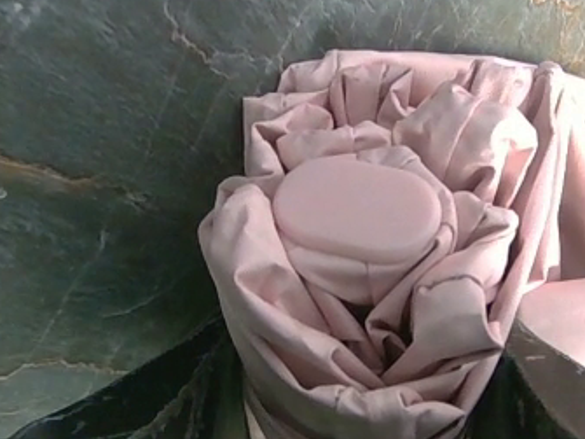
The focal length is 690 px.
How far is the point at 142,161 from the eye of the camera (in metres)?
0.106

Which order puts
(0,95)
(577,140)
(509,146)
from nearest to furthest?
(0,95) < (509,146) < (577,140)

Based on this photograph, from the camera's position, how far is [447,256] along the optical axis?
0.099 m

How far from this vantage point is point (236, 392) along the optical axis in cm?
11.3

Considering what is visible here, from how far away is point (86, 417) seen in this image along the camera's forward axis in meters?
0.085

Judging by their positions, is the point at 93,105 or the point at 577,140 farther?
the point at 577,140

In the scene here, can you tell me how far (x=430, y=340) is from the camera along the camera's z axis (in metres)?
0.098

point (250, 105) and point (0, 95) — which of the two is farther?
point (250, 105)

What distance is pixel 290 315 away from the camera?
0.331 ft

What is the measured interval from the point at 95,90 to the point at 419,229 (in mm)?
48

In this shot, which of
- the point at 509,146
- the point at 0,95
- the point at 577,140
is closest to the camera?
the point at 0,95

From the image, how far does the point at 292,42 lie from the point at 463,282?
0.050 metres

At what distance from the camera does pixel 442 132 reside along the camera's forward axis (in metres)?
0.107

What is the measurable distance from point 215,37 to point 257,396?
0.055 meters

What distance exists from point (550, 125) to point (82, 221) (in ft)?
0.255

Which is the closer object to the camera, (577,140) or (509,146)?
(509,146)

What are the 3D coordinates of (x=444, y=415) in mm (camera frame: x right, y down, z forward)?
(22, 28, 97)

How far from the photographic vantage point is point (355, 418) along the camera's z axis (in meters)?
0.096

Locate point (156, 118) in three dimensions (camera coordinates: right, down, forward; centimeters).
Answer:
(-2.0, -1.5, 10.3)

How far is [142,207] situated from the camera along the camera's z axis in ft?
0.368

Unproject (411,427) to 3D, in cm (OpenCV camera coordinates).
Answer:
(1.7, 3.0, 9.7)

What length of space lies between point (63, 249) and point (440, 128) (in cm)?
6.0
